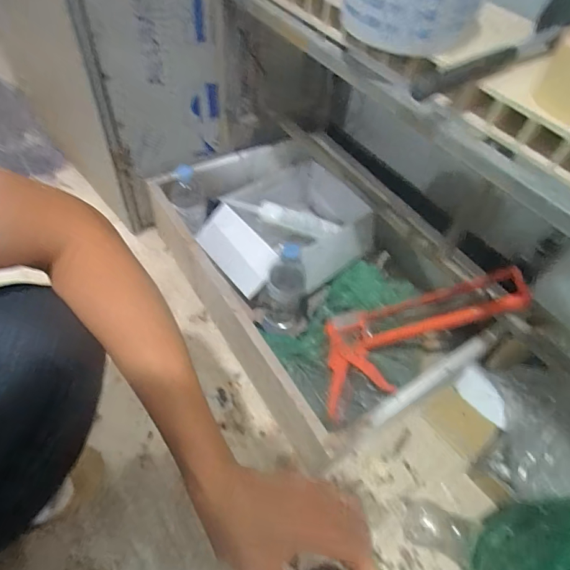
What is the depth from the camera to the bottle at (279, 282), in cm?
71.1
